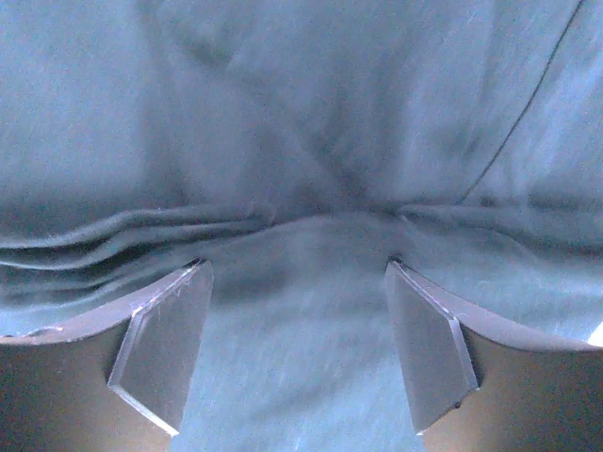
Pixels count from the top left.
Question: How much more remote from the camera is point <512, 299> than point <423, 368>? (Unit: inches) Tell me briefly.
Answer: About 2.5 inches further away.

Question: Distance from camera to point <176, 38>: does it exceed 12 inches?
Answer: no

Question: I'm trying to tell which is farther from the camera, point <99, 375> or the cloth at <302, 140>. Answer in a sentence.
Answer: The cloth at <302, 140> is further away.

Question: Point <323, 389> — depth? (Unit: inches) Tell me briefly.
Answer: About 7.5 inches from the camera.

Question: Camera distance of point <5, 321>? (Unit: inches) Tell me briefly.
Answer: Around 6.4 inches.

